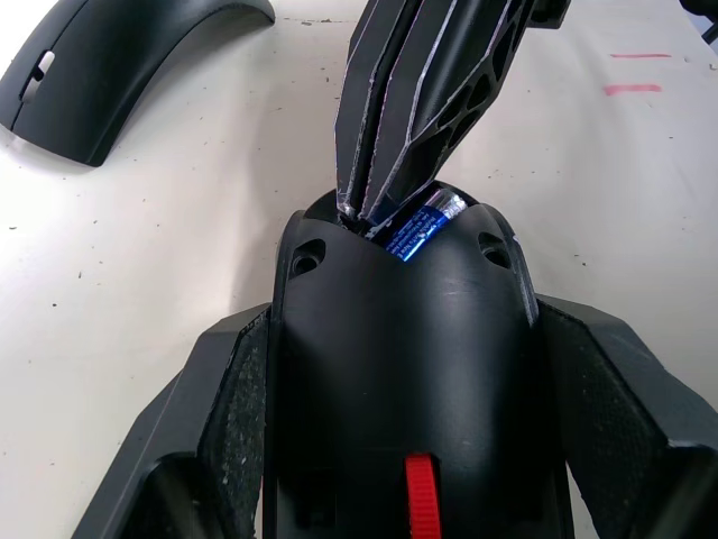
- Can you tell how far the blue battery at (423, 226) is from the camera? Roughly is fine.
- ~9 centimeters
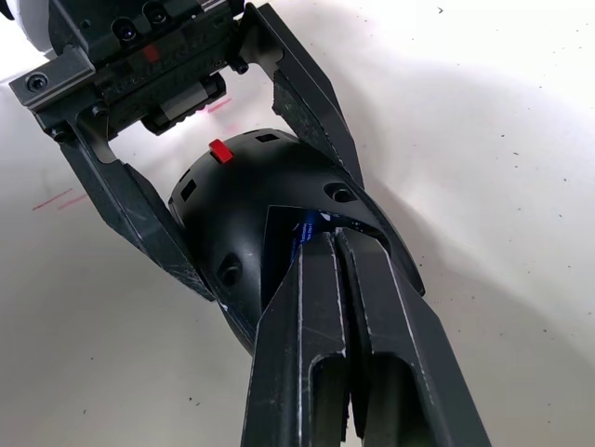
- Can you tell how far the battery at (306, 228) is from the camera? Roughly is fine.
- ~11 centimeters
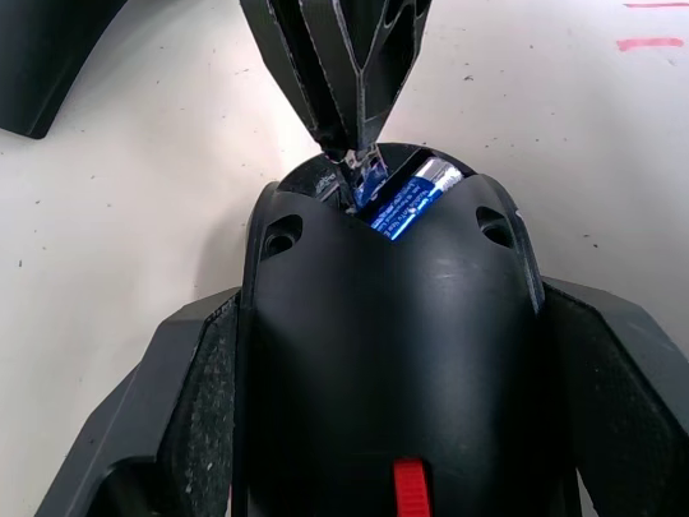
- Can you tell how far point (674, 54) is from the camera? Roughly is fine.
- ~16 centimeters
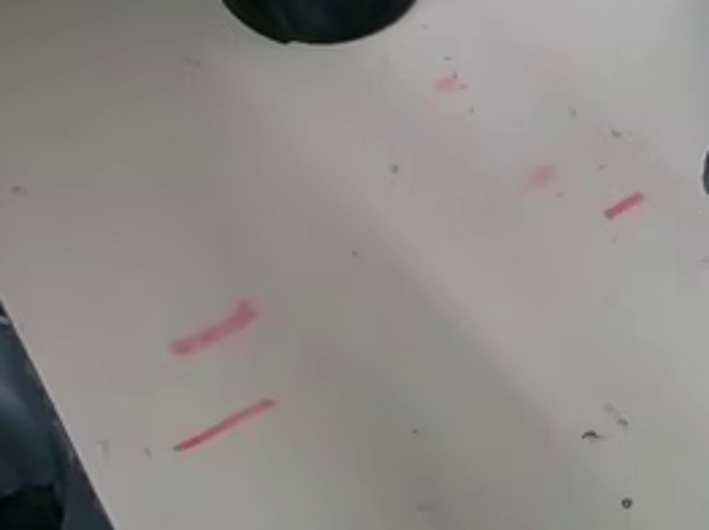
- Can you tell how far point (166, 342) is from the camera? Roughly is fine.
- ~23 centimeters
